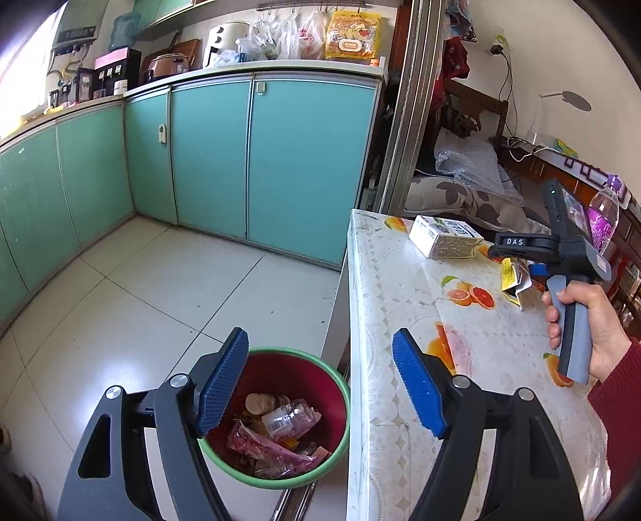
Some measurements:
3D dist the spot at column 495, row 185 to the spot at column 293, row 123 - 68 cm
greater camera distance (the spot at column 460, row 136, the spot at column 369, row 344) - the spot at column 460, row 136
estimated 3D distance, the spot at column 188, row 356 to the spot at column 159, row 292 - 32 cm
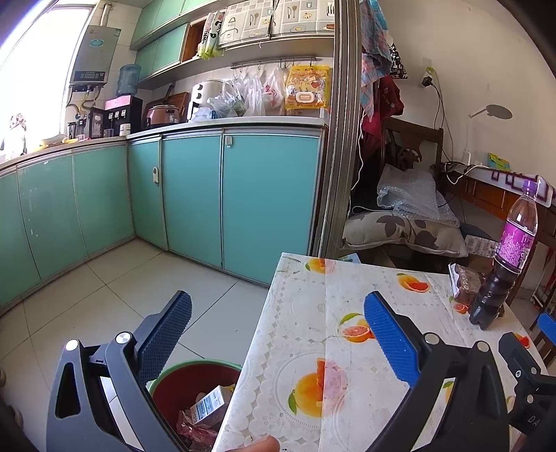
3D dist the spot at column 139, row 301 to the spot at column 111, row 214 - 73 cm
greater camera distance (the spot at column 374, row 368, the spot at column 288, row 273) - the spot at column 288, row 273
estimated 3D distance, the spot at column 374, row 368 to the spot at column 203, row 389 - 42 cm
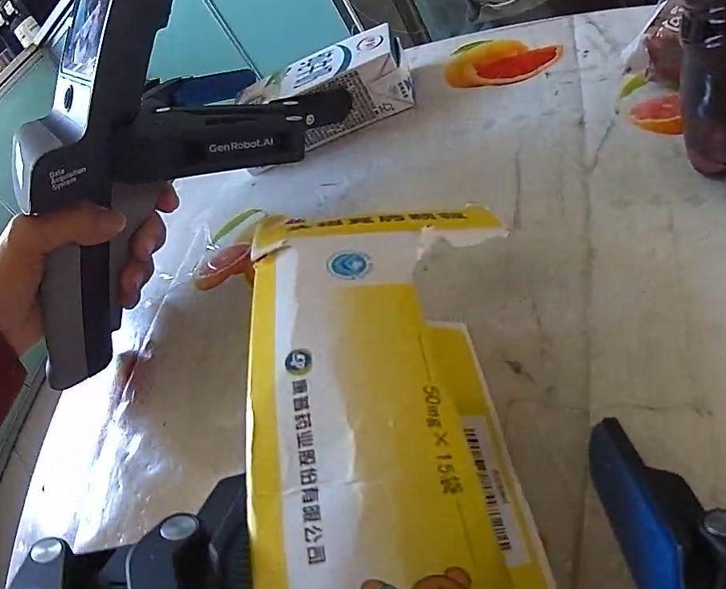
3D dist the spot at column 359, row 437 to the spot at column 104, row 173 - 15 cm
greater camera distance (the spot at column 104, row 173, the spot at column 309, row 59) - the spot at column 309, row 59
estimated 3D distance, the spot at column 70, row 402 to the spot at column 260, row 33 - 80 cm
